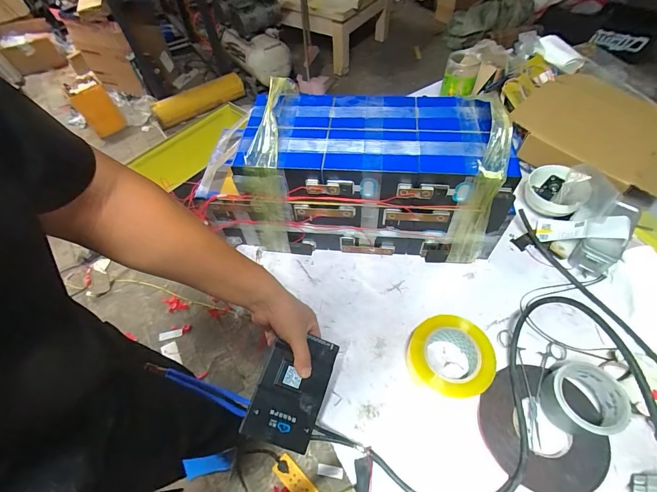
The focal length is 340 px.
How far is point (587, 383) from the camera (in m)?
0.462
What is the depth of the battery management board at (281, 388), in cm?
50.5
